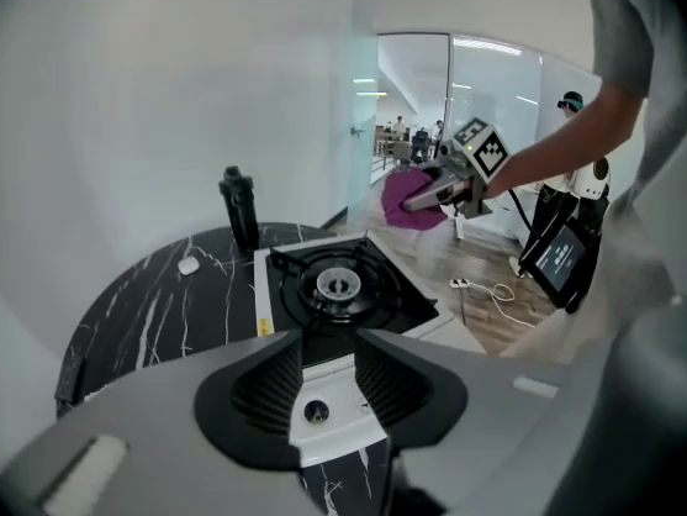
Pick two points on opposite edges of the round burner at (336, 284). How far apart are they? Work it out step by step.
True size ≈ 6.4 cm
Opposite edges: (316, 284), (360, 284)
Apparent size = 360 - 316 = 44 px
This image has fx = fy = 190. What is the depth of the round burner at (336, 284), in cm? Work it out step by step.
Depth = focal length · true size / apparent size = 190 · 6.4 / 44 = 27.6 cm
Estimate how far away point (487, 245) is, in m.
2.017
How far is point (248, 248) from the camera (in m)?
0.485
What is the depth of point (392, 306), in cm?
22.8
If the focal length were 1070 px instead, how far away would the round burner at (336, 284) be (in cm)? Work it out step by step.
Depth = focal length · true size / apparent size = 1070 · 6.4 / 44 = 155.6 cm
